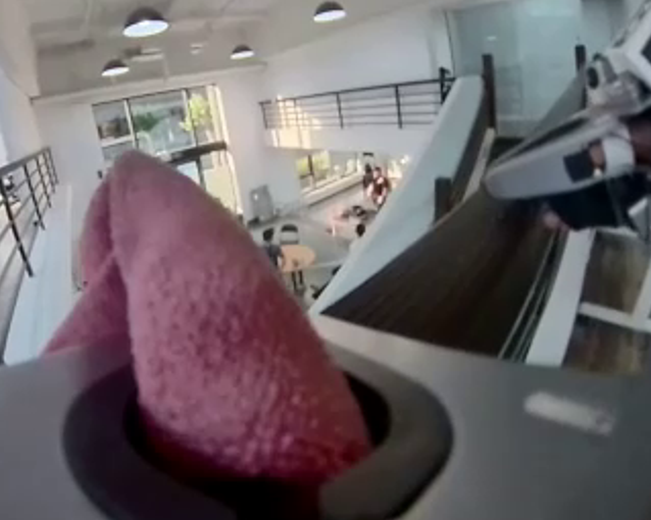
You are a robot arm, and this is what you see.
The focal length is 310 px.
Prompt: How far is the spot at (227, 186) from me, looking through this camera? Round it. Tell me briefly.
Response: Depth: 8.1 m.

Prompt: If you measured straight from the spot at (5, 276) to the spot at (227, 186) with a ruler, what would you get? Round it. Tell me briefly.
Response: About 7.3 m.

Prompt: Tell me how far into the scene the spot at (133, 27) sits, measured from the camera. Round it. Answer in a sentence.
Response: I'd say 2.1 m.

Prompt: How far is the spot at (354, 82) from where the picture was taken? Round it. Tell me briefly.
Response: About 5.7 m.

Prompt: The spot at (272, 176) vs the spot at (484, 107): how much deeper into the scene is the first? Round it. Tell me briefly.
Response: Something like 4.6 m.

